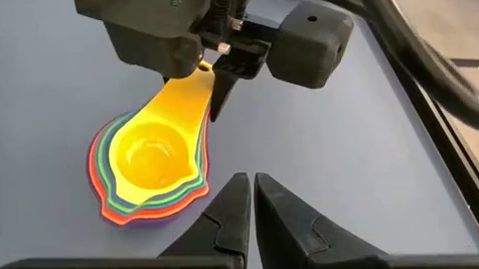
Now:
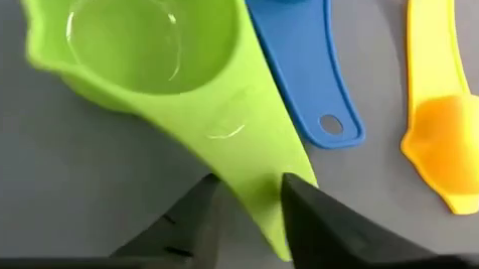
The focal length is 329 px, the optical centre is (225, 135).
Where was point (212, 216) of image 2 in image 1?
on the gripper
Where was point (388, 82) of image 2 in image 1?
hidden
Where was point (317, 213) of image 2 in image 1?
on the gripper
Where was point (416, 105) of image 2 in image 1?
hidden
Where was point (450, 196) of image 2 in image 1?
out of view
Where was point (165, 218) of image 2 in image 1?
on the gripper
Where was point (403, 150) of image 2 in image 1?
hidden
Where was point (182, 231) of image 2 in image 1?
on the gripper
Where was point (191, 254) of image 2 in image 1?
on the gripper
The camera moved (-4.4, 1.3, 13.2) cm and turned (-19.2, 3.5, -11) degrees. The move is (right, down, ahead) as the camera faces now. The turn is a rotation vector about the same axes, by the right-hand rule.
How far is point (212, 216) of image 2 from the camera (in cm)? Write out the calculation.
In image 1: it moves with the camera, so can't triangulate
Depth ≈ 7.9 cm
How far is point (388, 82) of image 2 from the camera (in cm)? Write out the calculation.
In image 1: hidden, so can't triangulate
Depth ≈ 16.7 cm
